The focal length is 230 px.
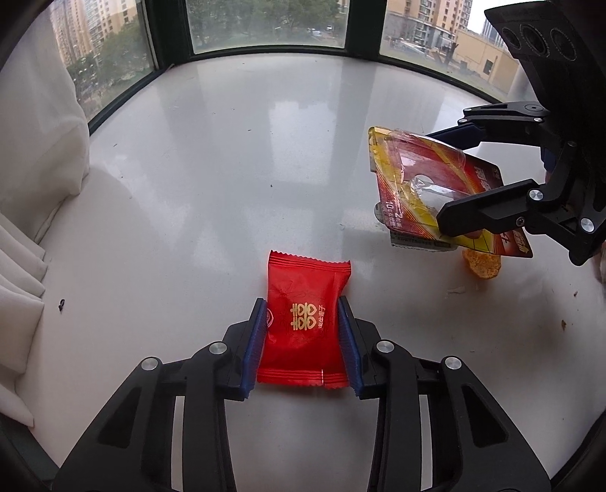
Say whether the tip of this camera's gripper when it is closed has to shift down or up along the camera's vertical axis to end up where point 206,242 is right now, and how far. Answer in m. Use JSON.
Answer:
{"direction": "up", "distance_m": 0.038}

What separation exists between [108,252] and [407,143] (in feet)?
0.76

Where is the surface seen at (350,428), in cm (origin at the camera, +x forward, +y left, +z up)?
(9.3, -2.6, -9.7)

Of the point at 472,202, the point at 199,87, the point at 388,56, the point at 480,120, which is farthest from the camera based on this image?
the point at 388,56

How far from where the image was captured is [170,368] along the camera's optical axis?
67mm

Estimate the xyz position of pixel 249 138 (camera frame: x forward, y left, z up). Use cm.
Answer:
(20.8, 5.0, 10.7)

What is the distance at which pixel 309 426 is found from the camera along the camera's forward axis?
94mm

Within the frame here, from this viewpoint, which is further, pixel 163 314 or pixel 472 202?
pixel 163 314

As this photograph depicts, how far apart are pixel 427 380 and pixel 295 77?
0.41m

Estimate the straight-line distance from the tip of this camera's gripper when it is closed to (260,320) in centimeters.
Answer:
3.8

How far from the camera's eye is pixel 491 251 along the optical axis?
9.1 cm

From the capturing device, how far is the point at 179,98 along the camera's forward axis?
0.919 feet

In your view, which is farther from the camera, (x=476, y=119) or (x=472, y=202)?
(x=476, y=119)

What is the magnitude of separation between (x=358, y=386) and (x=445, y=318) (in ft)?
0.31

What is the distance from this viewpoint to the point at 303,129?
0.22m

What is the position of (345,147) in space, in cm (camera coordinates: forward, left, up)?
(20.2, -4.2, 9.4)

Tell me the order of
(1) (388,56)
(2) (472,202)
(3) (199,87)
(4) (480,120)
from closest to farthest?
(2) (472,202)
(4) (480,120)
(3) (199,87)
(1) (388,56)

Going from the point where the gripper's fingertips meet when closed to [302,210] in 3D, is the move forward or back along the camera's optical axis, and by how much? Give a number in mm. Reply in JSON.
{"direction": "forward", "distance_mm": 32}

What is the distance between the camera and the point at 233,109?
243 mm

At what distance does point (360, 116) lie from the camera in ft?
0.78

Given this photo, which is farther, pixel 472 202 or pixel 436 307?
pixel 436 307

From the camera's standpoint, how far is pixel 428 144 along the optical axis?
0.12 metres

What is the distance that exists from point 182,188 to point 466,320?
23.9 centimetres

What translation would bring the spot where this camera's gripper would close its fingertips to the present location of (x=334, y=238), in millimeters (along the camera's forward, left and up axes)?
(21, -22, 40)

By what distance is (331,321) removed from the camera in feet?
0.35

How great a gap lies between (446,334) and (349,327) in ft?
0.26

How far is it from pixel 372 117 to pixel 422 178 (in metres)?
0.18
